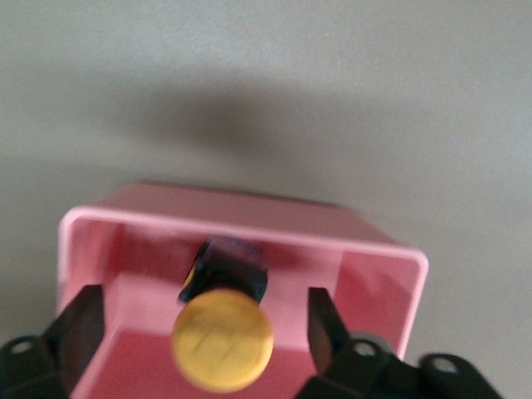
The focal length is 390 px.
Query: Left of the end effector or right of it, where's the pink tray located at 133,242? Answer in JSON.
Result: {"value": "left"}
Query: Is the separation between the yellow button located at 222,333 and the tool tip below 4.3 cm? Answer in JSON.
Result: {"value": true}
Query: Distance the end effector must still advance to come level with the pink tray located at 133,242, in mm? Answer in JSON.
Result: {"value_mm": 63}
